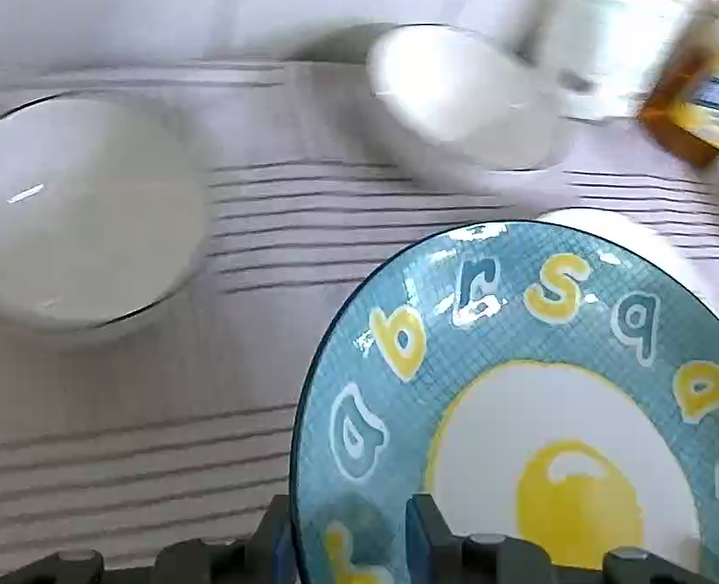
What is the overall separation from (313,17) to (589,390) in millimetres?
298

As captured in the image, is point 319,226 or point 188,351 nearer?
point 188,351

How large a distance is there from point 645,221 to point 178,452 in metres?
0.373

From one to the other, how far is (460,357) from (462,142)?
0.257 m

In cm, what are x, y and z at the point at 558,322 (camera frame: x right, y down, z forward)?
(6.4, 0.9, 20.3)

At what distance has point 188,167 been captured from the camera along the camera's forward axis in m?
0.291

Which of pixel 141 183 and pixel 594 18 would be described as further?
pixel 594 18

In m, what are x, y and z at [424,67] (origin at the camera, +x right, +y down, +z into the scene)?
(0.040, -0.141, 0.389)

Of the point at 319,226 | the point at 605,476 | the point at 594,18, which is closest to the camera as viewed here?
the point at 605,476

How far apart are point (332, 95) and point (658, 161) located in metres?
0.292

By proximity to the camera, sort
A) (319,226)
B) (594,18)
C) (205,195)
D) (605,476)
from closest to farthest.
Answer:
(605,476), (205,195), (319,226), (594,18)

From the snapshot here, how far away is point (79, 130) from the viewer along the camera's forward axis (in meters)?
0.282

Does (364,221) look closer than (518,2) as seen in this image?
Yes

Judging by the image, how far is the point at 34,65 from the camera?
0.342 metres

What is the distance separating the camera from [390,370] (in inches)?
6.74

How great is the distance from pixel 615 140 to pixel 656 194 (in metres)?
0.056

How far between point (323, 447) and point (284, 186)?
231 millimetres

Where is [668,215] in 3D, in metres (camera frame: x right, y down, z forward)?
(0.245, -0.066, 0.477)

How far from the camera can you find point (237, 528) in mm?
259

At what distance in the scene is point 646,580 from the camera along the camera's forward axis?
0.081m

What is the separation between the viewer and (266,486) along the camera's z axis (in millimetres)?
272

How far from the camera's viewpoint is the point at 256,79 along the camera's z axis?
0.388 meters

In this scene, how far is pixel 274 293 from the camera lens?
12.64 inches
